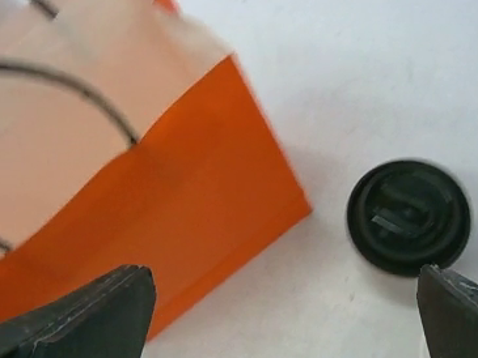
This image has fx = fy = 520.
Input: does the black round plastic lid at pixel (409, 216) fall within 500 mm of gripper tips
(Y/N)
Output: Y
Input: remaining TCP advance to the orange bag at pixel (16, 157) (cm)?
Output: The orange bag at pixel (16, 157): 12.3 cm.
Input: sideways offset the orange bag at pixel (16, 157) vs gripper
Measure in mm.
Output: It's 153 mm left.
